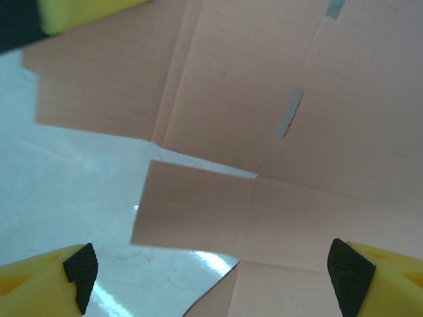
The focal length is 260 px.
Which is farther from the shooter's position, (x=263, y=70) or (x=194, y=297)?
(x=194, y=297)

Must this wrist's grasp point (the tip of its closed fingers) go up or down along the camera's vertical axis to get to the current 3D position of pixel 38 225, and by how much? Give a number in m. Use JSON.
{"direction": "down", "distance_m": 0.026}

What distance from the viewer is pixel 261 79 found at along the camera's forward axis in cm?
8.9

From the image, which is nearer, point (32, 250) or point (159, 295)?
point (159, 295)

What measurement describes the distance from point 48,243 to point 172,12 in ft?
0.79

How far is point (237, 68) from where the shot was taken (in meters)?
0.09

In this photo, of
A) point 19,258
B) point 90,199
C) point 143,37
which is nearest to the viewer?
point 143,37

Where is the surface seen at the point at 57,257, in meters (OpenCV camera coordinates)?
(-0.046, 0.030, 0.079)

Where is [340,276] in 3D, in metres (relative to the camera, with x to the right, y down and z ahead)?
(0.044, 0.039, 0.085)

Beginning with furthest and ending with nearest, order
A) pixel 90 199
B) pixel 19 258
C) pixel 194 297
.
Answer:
pixel 19 258, pixel 90 199, pixel 194 297

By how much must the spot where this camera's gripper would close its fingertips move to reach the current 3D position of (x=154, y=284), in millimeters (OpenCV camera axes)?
(-45, 67, 116)

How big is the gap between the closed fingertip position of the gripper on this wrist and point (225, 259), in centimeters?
10.8

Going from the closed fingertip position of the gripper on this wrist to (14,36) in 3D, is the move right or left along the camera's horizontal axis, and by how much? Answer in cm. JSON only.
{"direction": "left", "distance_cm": 3.9}

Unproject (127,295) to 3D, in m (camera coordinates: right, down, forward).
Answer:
(-0.068, 0.114, 0.216)

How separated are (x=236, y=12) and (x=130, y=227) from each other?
7.22 inches

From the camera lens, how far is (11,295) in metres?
0.06

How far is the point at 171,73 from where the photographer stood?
8.7cm

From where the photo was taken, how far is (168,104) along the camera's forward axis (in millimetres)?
92

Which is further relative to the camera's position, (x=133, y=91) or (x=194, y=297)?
(x=194, y=297)

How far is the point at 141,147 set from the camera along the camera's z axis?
208mm

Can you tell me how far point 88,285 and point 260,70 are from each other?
0.09m

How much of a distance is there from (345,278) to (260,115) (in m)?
0.06

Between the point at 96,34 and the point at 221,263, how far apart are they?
170 mm

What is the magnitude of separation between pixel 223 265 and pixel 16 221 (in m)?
0.20

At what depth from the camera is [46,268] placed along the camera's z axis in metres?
0.07

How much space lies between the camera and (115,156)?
21.5cm

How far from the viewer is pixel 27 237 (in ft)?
0.80
